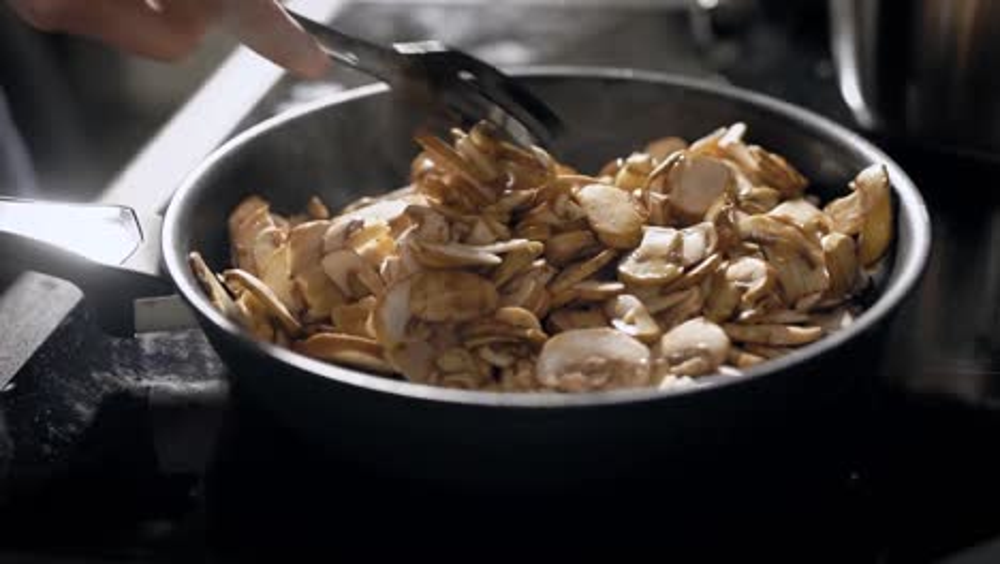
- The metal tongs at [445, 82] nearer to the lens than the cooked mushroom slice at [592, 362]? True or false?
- false
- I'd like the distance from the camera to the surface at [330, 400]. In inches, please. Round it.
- roughly 26in
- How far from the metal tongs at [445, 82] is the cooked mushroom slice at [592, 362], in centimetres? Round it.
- roughly 16cm
